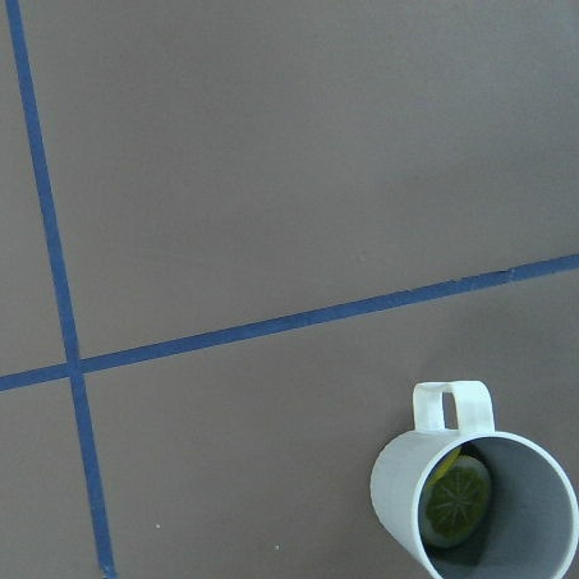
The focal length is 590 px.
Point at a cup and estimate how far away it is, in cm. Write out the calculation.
Pixel: (522, 548)
Endpoints: (412, 555), (531, 442)
Apparent size = sqrt((531 - 412)^2 + (555 - 442)^2) = 164 px
Real size: about 8.7 cm
Depth = focal length * real size / apparent size = 590 * 8.7 / 164 = 31.3 cm
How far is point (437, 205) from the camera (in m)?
0.42
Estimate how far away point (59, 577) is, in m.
0.39
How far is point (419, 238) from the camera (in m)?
0.41
